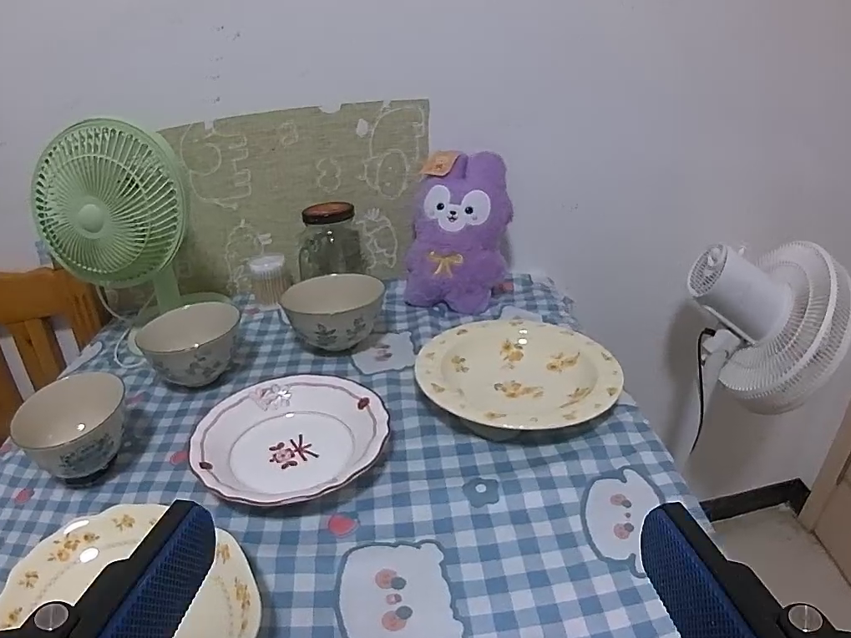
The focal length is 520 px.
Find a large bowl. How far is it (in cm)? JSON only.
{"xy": [345, 323], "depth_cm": 54.8}
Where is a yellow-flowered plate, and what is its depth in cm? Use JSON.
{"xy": [507, 376], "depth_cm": 53.2}
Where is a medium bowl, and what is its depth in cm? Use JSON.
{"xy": [196, 326], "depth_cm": 57.1}
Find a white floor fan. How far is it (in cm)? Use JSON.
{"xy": [786, 311], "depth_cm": 62.5}
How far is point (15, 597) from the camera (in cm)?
25.1
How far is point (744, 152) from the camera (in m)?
0.705
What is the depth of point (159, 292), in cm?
63.6
